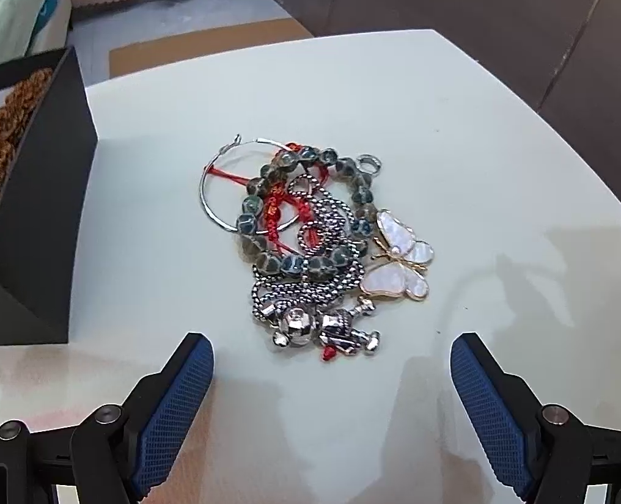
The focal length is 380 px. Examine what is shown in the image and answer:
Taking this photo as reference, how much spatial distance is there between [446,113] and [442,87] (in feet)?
0.10

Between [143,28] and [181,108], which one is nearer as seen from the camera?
[181,108]

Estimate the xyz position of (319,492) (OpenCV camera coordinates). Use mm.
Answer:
(2, 76, 102)

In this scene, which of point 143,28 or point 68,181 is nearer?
point 68,181

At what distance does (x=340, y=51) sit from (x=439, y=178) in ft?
0.42

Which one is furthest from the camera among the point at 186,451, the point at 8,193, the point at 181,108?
the point at 181,108

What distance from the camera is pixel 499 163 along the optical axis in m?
0.20

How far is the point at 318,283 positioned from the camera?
139 mm

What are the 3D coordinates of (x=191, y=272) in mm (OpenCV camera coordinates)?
(-46, 8, 140)

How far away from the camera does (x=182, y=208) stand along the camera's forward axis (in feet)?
0.51

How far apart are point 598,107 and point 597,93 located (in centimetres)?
2.2

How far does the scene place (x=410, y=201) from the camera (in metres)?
0.17

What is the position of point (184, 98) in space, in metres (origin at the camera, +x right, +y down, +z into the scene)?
(-0.073, -0.087, 0.195)

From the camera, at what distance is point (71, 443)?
2.29 inches

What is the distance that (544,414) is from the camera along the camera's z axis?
0.07 metres

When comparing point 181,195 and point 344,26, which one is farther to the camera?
point 344,26

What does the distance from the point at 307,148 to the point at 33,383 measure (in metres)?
0.15

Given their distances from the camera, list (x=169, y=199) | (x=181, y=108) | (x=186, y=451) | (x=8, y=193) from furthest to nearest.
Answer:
(x=181, y=108)
(x=169, y=199)
(x=186, y=451)
(x=8, y=193)

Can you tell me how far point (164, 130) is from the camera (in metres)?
0.18

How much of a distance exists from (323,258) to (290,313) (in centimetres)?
2.5

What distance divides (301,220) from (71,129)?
110 mm

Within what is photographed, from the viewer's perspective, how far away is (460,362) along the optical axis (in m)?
0.10

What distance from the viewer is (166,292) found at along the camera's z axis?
5.27 inches
